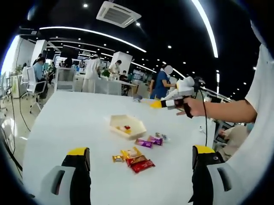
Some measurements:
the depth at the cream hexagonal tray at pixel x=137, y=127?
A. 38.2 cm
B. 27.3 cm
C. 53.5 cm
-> C
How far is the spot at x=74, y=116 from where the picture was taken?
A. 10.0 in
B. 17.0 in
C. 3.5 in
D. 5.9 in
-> B
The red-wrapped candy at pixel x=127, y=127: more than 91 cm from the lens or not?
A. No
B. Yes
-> A
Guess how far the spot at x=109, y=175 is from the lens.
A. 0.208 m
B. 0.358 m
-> A
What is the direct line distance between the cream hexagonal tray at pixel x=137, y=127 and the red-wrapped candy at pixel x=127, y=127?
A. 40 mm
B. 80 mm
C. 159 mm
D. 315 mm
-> B
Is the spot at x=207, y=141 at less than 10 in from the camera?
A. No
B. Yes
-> A
